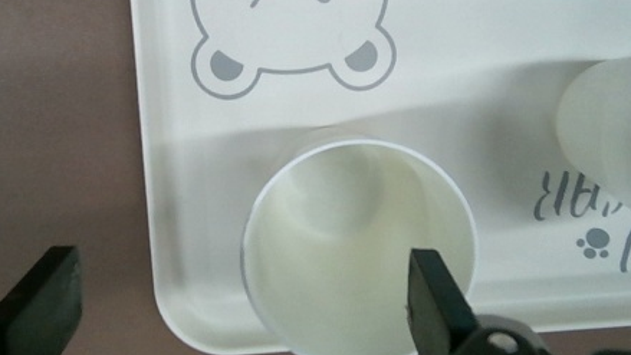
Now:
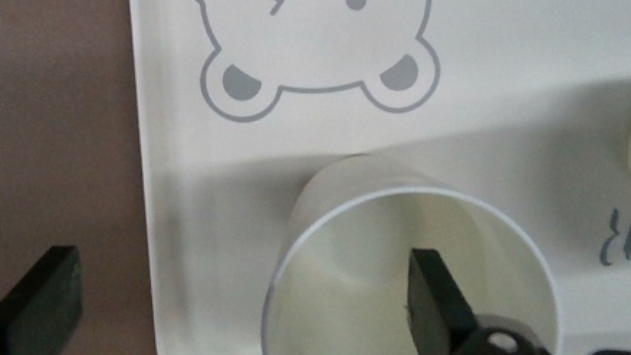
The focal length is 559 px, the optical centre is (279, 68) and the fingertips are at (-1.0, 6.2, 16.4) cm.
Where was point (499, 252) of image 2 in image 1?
[441, 210]
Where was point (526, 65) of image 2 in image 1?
[470, 49]
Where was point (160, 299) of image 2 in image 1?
[157, 253]
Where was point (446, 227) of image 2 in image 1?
[400, 190]
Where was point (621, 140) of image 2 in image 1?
[550, 112]
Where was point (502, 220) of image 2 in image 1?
[447, 183]
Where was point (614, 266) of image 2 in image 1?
[546, 220]
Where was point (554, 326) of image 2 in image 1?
[473, 265]
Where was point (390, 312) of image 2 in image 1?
[353, 262]
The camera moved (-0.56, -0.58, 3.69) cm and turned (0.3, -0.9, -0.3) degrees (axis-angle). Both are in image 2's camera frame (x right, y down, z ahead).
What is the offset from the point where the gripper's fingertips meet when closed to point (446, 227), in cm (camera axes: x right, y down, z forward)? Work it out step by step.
In image 1: (400, 190)
Lens distortion: small
Without the rotation = (400, 190) rotated by (-0.3, 0.9, 0.3) degrees = (409, 194)
Parallax in x = 409 - 446 = -37 px
Pixels from centre = 409 - 279 = 130 px
Depth = (focal length × move right - pixels from centre × move ahead) / parallax = (559 × (-0.56) - 130 × 3.69) / (-37) = (-313.04 - 479.7) / (-37) = -792.74 / (-37) = 21.4 cm
Right of the camera = (x - centre x) × depth / focal length = (446 - 279) × 21.4 / 559 = 6.4 cm
Down from the camera = (y - centre y) × depth / focal length = (227 - 68) × 21.4 / 559 = 6.1 cm
Offset = (right, down, depth) - fingertips = (6.4, 6.1, 21.4) - (-1.0, 6.2, 16.4) = (7.4, -0.1, 5.0) cm
If I closed now, would that point be between the fingertips? no
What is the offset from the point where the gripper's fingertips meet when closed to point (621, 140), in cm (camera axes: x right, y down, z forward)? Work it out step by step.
In image 1: (550, 112)
Lens distortion: small
Without the rotation = (550, 112) rotated by (-0.3, 0.9, 0.3) degrees = (561, 117)
Parallax in x = 561 - 621 = -60 px
Pixels from centre = 561 - 279 = 282 px
Depth = (focal length × move right - pixels from centre × move ahead) / parallax = (559 × (-0.56) - 282 × 3.69) / (-60) = (-313.04 - 1040.58) / (-60) = -1353.62 / (-60) = 22.6 cm
Right of the camera = (x - centre x) × depth / focal length = (621 - 279) × 22.6 / 559 = 13.8 cm
Down from the camera = (y - centre y) × depth / focal length = (140 - 68) × 22.6 / 559 = 2.9 cm
Offset = (right, down, depth) - fingertips = (13.8, 2.9, 22.6) - (-1.0, 6.2, 16.4) = (14.8, -3.3, 6.2) cm
If I closed now, would that point be between the fingertips? no
